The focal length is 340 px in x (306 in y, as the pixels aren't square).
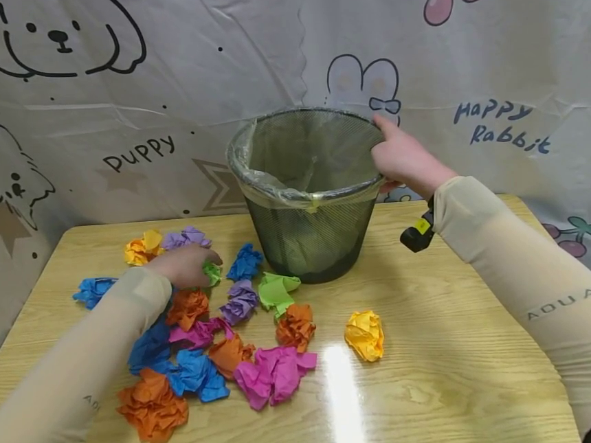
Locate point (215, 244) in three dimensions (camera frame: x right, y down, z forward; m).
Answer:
(-0.164, 0.053, 0.704)

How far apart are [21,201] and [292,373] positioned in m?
0.643

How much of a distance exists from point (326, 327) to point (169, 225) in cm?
36.3

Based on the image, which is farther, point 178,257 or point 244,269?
point 244,269

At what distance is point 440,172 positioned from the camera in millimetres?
370

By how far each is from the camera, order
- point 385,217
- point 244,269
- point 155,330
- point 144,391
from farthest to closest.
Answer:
point 385,217, point 244,269, point 155,330, point 144,391

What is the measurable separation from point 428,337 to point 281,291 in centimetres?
24.7

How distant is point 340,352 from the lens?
1.741ft

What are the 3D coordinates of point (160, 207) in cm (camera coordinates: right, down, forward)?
(-29.1, -3.3, 73.2)

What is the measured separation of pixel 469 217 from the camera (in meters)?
0.341

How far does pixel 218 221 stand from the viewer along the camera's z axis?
2.435 ft

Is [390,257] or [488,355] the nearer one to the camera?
[488,355]

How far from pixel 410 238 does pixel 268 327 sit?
0.301 metres

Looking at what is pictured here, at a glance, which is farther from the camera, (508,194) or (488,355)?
(508,194)

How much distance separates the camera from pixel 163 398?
1.563ft

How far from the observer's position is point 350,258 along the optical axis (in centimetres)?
63.7

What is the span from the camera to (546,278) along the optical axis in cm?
29.5

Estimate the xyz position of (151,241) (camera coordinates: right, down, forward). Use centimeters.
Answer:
(-27.1, 4.2, 64.1)

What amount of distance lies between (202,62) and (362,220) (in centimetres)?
36.4

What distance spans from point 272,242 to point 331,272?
15.1cm

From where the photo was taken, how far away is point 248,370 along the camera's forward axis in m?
0.478

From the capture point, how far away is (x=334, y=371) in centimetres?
51.3

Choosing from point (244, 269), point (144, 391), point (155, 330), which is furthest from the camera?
point (244, 269)
